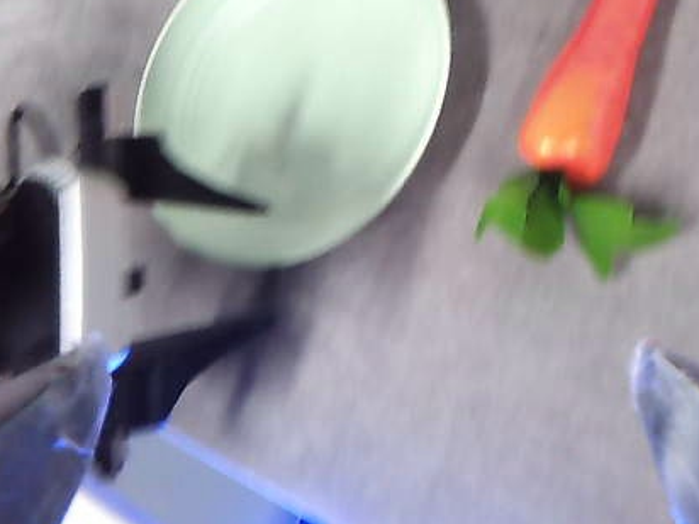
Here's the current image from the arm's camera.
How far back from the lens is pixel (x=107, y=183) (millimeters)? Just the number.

286

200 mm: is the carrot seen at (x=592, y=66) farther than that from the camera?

yes

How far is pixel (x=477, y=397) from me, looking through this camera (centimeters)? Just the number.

35.4

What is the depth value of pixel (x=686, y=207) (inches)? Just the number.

12.8

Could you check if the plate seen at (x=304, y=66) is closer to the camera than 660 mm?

yes

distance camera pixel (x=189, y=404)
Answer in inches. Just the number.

16.9

